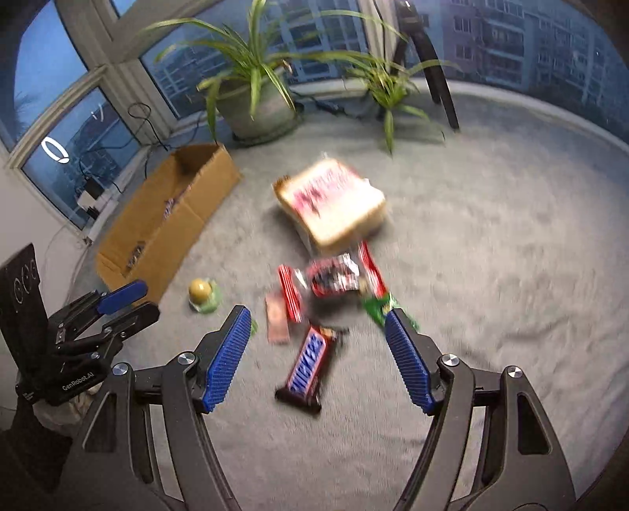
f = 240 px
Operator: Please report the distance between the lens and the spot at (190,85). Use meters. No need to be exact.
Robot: 0.52 meters.
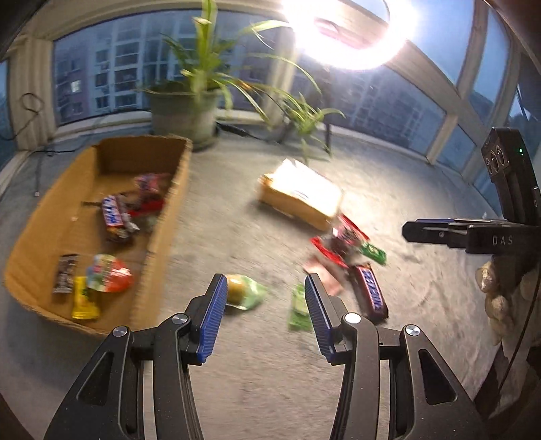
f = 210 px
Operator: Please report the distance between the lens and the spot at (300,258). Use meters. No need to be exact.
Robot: 0.25 meters.
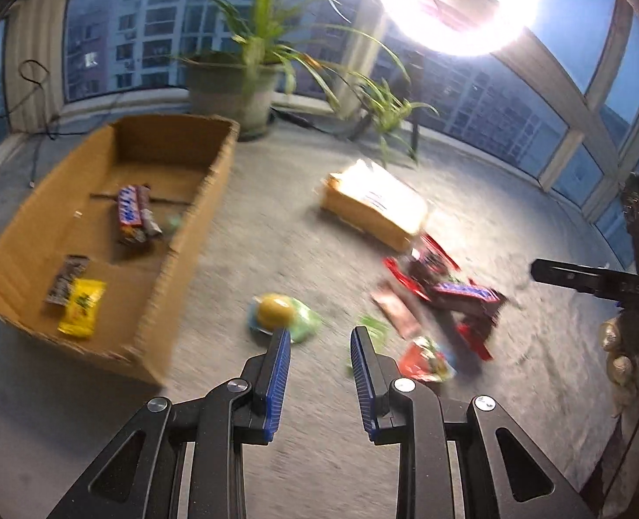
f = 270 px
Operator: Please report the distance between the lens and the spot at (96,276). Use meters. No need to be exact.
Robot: 0.16 meters.
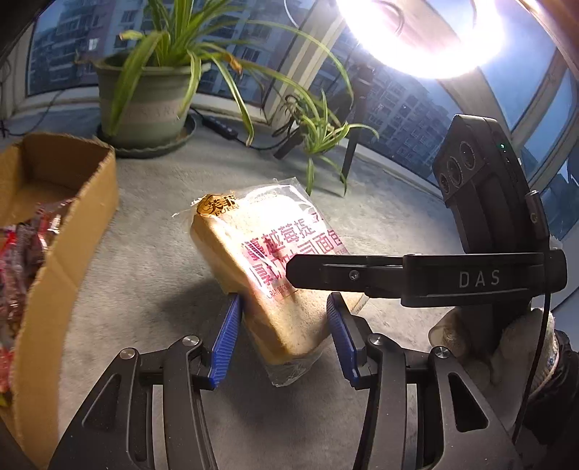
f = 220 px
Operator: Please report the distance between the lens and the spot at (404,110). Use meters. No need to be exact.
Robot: 0.44 meters.
